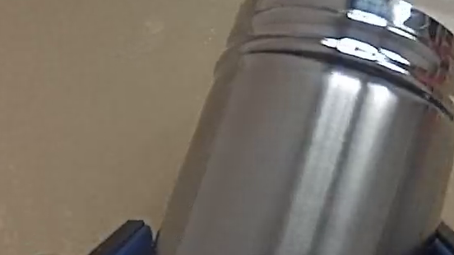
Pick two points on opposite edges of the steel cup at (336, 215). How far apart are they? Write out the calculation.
True size ≈ 5.0 cm
Edges: (180, 170), (429, 242)
Size in the image = √((429 − 180)² + (242 − 170)²) = 259 px
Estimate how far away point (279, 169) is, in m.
0.107
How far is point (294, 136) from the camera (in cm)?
10.9
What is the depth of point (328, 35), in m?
0.114
